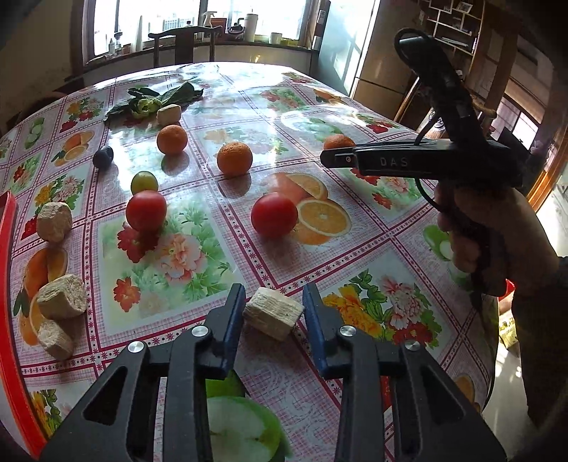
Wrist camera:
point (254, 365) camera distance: 4.1 inches
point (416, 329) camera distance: 5.0 inches
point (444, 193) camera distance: 5.2 inches
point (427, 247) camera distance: 7.2 inches
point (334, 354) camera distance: 2.8 inches
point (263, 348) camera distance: 4.4 inches
